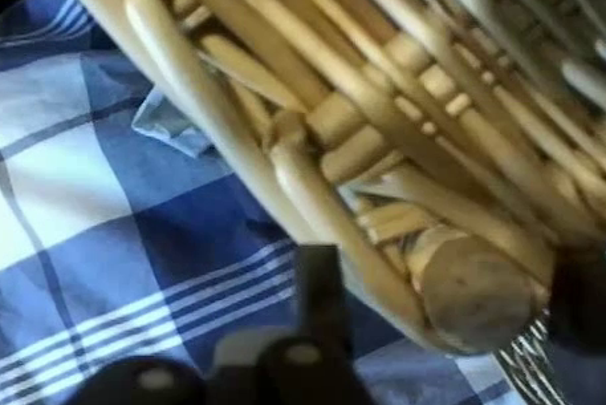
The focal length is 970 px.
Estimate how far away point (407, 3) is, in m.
0.175
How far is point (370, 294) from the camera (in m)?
0.175
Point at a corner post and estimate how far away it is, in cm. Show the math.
Position in the image: (479, 292)
Edge pixels: (421, 243), (515, 337)
Span in pixels = √((515 − 421)² + (337 − 243)²) = 133 px
True span ≈ 2.3 cm
Distance = focal length × true span ÷ span in pixels = 970 × 2.3 ÷ 133 = 16.8 cm
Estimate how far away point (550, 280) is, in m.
0.175
